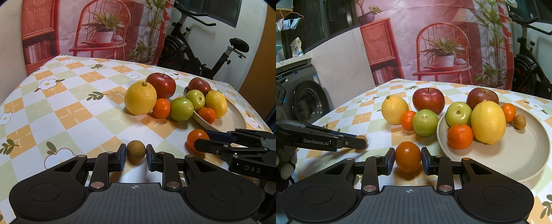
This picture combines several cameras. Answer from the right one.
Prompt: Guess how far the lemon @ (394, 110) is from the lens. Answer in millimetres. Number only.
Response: 240

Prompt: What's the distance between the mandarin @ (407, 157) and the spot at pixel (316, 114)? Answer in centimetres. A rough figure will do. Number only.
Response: 124

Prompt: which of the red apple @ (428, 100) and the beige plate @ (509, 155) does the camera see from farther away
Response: red apple

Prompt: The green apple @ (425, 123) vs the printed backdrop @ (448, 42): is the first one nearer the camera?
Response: Yes.

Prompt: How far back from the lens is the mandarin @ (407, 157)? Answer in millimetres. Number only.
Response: 134

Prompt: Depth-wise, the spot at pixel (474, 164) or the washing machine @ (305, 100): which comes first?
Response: spot at pixel (474, 164)

